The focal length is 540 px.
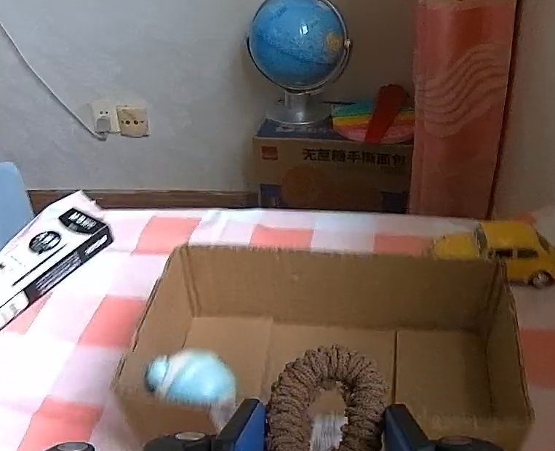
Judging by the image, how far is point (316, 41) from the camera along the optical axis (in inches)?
41.18

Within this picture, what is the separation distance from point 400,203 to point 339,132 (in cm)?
19.7

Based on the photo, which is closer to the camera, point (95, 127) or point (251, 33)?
point (251, 33)

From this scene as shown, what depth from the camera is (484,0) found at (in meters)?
0.73

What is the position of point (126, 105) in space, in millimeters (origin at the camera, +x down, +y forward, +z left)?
(-334, 1435, 417)

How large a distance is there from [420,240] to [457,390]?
183 mm

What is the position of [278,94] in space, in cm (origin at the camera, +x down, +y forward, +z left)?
(-32.8, 133.1, 0.0)

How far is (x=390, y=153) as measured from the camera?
107.1 cm

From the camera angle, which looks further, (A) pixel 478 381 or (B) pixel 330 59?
(B) pixel 330 59

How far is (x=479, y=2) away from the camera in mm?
730

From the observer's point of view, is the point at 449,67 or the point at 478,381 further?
the point at 449,67

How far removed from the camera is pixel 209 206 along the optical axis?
5.016 ft

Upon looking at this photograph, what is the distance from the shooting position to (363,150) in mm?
1086

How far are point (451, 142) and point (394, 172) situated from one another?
0.24 m

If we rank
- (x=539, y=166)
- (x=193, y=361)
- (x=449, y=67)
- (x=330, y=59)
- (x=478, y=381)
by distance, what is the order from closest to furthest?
(x=193, y=361), (x=478, y=381), (x=539, y=166), (x=449, y=67), (x=330, y=59)

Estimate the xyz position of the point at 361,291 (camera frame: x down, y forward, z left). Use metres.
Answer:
(0.047, 0.382, -0.060)

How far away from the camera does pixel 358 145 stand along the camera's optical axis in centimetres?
108.4

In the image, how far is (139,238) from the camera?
0.53m

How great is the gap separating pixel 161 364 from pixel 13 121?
4.850ft

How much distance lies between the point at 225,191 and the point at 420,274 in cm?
119.1

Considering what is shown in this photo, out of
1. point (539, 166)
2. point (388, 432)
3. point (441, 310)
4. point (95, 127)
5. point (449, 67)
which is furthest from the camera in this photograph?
point (95, 127)

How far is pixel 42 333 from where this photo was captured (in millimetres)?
433

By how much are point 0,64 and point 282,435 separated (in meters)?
1.63
